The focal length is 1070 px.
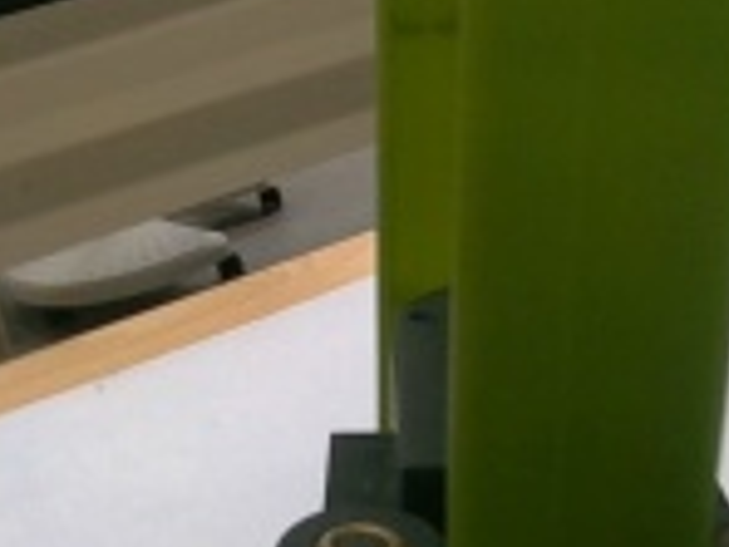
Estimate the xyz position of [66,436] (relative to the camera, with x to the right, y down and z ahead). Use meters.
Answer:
(-0.109, 0.060, 0.392)

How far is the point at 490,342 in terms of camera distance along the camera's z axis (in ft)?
0.201

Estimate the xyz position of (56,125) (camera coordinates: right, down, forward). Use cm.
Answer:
(-40.4, -19.3, 141.8)

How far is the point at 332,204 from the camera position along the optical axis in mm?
2263

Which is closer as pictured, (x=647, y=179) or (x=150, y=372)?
(x=647, y=179)

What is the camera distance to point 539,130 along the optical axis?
5.7 centimetres

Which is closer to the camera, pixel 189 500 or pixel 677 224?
pixel 677 224

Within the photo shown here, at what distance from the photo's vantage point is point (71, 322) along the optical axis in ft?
6.567

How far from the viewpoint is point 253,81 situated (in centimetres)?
149.4

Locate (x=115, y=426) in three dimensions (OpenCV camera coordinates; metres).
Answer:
(-0.091, 0.056, 0.391)

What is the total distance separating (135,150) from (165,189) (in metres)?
0.070

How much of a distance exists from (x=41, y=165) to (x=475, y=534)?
56.83 inches

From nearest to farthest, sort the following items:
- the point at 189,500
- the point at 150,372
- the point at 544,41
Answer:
1. the point at 544,41
2. the point at 189,500
3. the point at 150,372

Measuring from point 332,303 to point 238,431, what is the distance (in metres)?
0.092

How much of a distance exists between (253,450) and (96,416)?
0.254 ft

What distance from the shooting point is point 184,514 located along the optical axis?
33.1 centimetres

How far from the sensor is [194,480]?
34.7cm

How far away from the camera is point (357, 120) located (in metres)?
1.570

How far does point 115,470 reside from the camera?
0.364 metres

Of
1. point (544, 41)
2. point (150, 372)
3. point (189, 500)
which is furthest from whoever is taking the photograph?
point (150, 372)

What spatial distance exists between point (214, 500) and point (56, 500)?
5.9 cm
